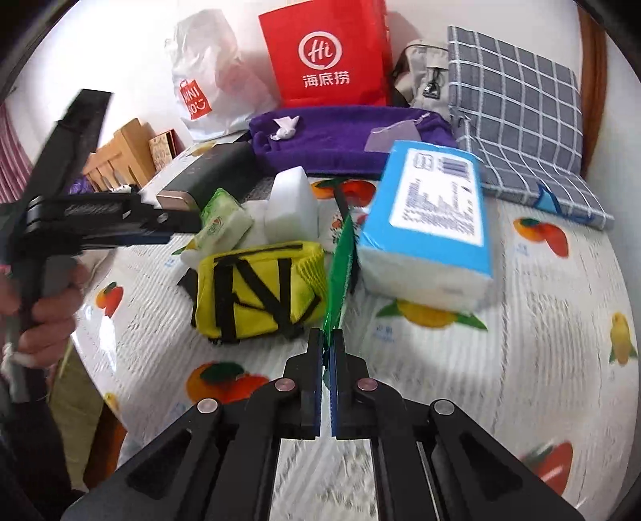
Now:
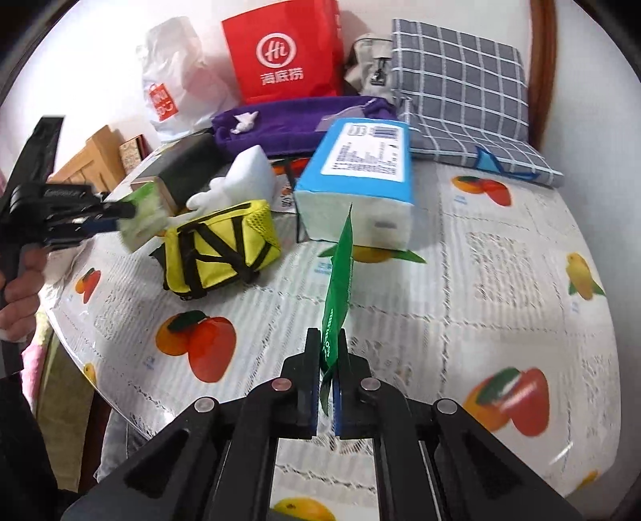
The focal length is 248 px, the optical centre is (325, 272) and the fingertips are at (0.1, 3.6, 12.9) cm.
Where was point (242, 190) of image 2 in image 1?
[287, 223]
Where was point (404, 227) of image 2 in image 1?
[473, 294]
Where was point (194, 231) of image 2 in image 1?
[233, 266]
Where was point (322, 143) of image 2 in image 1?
[384, 174]
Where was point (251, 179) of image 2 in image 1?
[298, 210]
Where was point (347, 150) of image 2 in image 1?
[416, 191]
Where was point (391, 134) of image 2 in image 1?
[461, 170]
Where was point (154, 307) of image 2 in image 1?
[182, 346]
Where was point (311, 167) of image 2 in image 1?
[376, 211]
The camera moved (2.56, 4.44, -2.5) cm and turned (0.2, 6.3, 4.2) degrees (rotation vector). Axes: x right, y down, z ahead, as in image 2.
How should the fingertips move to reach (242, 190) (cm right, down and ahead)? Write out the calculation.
Match in image 1: (287, 223)
Lens distortion: too large to triangulate
Depth by eye ≈ 21.3 cm
Right of the camera ≈ -7.8 cm
Down from the camera ≈ -7.6 cm
Offset = (right, down, depth) - fingertips = (-7.8, -7.6, 21.3) - (0.1, 3.6, 12.9) = (-7.9, -11.2, 8.4) cm
Between the fingers? no
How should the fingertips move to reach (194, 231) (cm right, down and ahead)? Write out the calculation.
Match in image 1: (233, 266)
Lens distortion: too large to triangulate
Depth by eye ≈ 19.9 cm
Right of the camera ≈ -11.9 cm
Down from the camera ≈ -3.8 cm
Offset = (right, down, depth) - fingertips = (-11.9, -3.8, 19.9) - (0.1, 3.6, 12.9) = (-12.0, -7.4, 7.0) cm
Between the fingers? no
